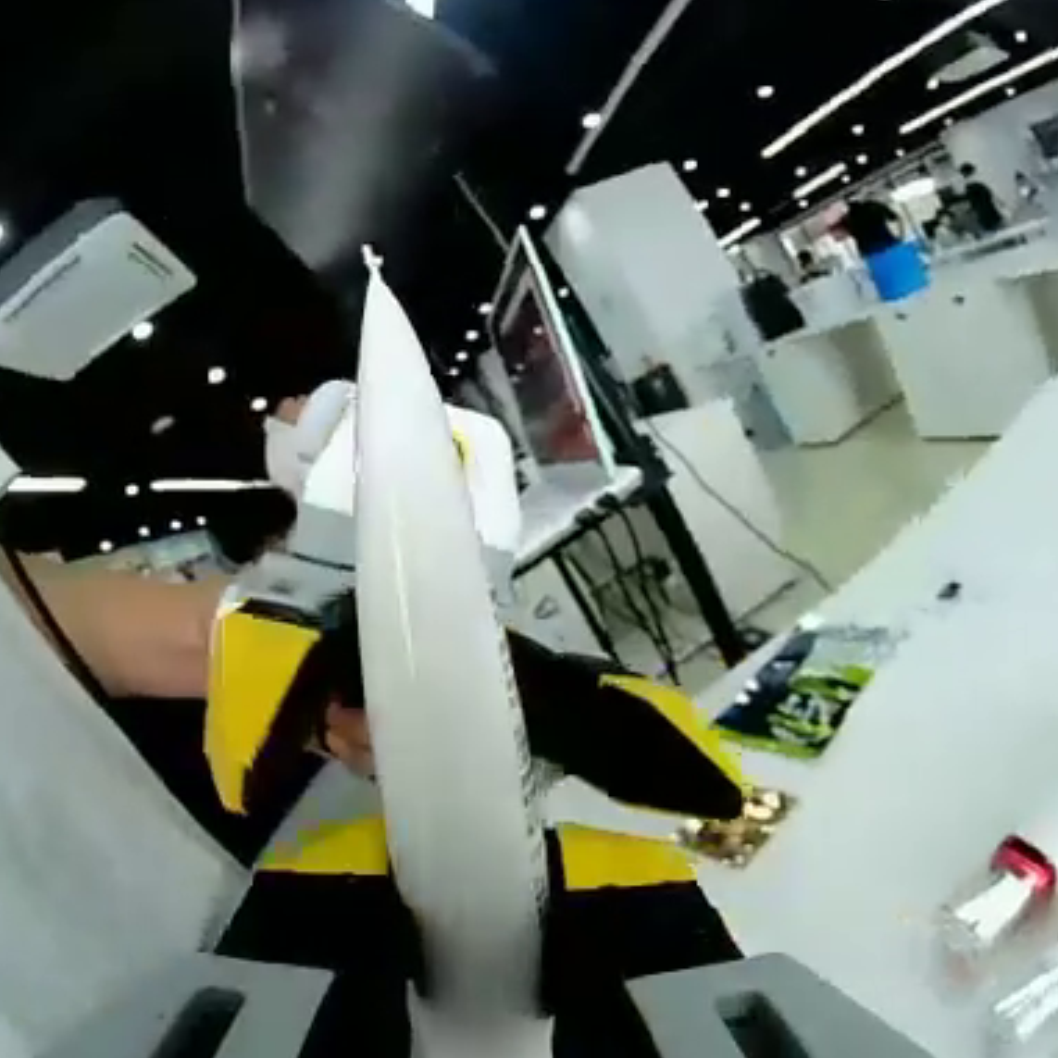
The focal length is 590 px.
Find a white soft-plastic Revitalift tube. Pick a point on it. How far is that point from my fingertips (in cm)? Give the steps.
Where the fingertips would meet: pixel (528, 803), depth ~ 12.8 cm
White soft-plastic Revitalift tube: pixel (448, 726), depth ~ 8.5 cm
Ahead = object depth - fingertip depth = 8.5 - 12.8 = -4.3 cm
Right of the fingertips ~ -1.6 cm
Down from the fingertips ~ -3.1 cm
Straight-line distance = sqrt(ahead**2 + right**2 + down**2) = sqrt((-4.3)**2 + (-1.6)**2 + (-3.1)**2) = 5.5 cm
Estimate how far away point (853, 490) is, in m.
2.420
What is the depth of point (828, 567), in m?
1.959
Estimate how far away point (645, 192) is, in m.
4.047
